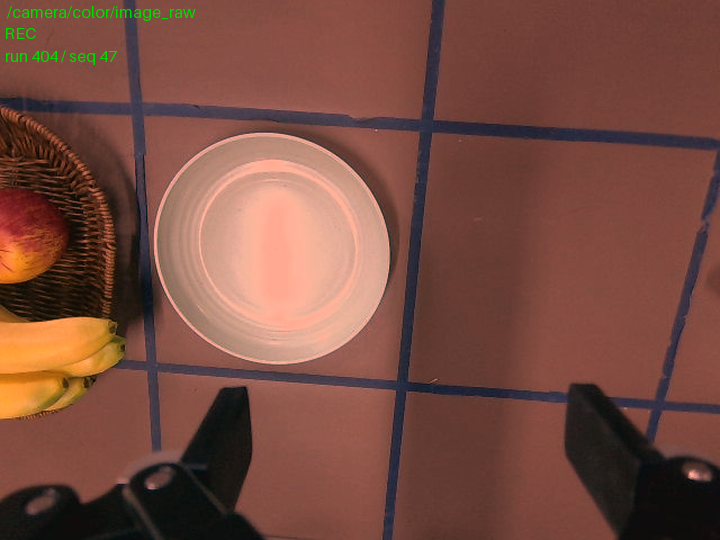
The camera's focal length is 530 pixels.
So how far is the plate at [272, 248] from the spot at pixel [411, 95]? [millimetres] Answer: 171 mm.
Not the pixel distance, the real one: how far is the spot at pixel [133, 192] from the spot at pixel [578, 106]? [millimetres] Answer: 375 mm.
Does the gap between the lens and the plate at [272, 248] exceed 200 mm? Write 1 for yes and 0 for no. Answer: 1
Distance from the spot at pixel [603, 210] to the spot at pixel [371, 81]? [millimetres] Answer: 219 mm.
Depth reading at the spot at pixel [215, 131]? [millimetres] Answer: 433 mm.
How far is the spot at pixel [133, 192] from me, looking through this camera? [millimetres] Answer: 451 mm.
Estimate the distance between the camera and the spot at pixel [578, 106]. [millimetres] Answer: 416 mm.
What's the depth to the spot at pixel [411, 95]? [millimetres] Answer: 419 mm.
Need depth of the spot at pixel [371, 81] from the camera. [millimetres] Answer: 417 mm.
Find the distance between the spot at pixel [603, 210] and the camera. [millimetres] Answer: 438 mm.
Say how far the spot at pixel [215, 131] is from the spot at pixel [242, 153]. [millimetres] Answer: 35 mm.
